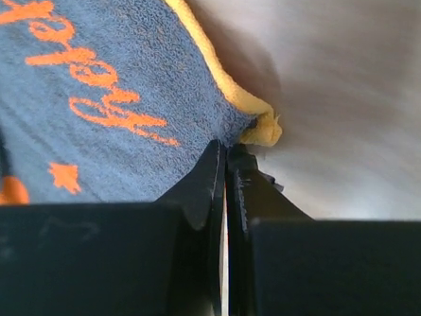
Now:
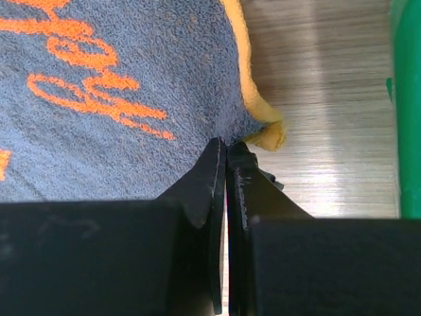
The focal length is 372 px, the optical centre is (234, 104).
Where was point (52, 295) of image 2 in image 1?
on the gripper
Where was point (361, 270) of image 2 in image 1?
on the gripper
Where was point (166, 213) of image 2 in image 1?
on the gripper
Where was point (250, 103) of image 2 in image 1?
moved
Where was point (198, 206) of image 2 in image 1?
on the gripper
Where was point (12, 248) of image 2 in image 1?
on the gripper
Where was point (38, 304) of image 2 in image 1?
on the gripper
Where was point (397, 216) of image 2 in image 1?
on the gripper
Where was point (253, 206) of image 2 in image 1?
on the gripper
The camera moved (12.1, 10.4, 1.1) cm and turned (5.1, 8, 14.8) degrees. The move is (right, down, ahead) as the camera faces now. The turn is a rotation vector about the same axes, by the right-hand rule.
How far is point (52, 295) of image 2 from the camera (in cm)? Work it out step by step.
Match in image 1: it moves with the camera, so can't triangulate
Depth by eye ≈ 2.9 cm
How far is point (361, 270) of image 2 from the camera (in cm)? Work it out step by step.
Match in image 1: it moves with the camera, so can't triangulate
Depth by eye ≈ 3.1 cm
